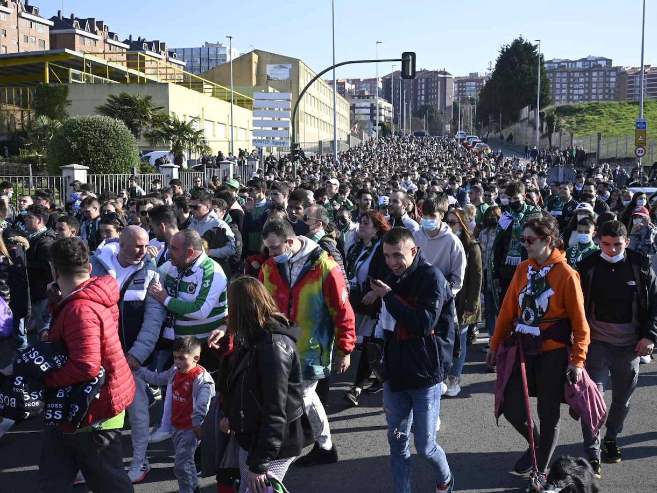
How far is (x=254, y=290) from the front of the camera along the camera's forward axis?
384 cm

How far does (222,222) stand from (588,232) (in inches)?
155

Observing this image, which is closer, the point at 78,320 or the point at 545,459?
the point at 78,320

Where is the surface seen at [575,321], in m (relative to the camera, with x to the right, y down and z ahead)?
(1.59, 0.48, 4.75)

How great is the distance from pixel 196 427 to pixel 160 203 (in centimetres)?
577

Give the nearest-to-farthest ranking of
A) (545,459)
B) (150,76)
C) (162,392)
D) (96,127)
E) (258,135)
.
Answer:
(545,459) < (162,392) < (96,127) < (258,135) < (150,76)

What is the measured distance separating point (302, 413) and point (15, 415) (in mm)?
1459

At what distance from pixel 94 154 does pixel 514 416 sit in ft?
69.4

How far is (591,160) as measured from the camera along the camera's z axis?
1941 inches

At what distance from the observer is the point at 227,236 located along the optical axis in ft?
27.0

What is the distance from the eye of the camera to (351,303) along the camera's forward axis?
6.97 m

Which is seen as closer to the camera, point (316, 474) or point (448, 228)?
point (316, 474)

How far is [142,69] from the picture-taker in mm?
53676

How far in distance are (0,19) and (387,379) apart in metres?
86.8

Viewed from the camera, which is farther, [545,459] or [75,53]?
[75,53]

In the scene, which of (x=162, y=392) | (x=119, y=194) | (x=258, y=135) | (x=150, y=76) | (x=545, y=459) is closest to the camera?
(x=545, y=459)

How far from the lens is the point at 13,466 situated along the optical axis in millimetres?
5590

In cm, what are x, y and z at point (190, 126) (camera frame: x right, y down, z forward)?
(-602, -523, 3246)

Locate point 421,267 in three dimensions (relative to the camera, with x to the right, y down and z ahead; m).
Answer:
(0.57, 0.13, 4.57)

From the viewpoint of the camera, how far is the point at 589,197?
11.7 m

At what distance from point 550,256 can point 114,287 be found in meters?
2.78

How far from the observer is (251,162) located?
98.9ft

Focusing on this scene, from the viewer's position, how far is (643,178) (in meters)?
28.9
